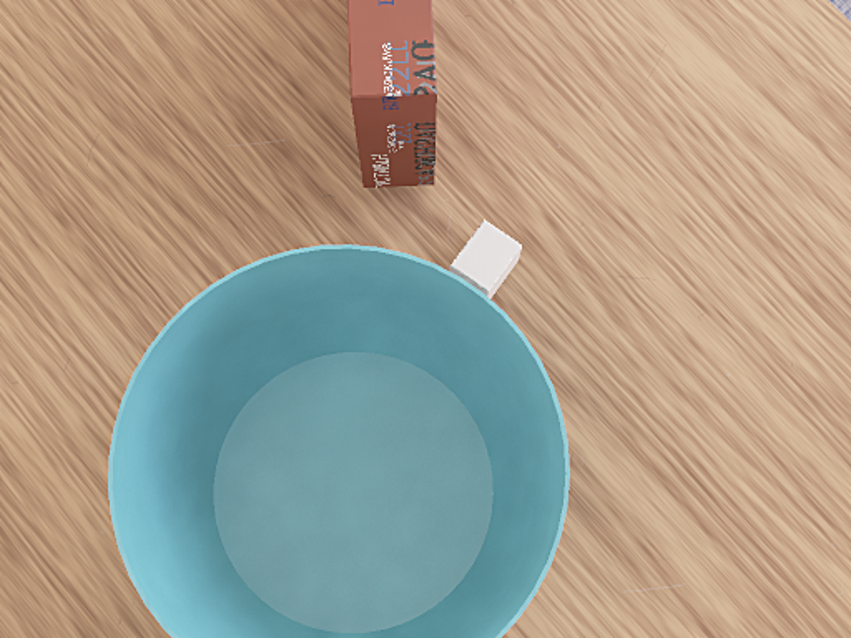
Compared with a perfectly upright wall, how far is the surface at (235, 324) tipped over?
10 degrees
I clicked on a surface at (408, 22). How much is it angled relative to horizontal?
0 degrees
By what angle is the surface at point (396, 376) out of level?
0 degrees
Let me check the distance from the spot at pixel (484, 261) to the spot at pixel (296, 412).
0.113 m
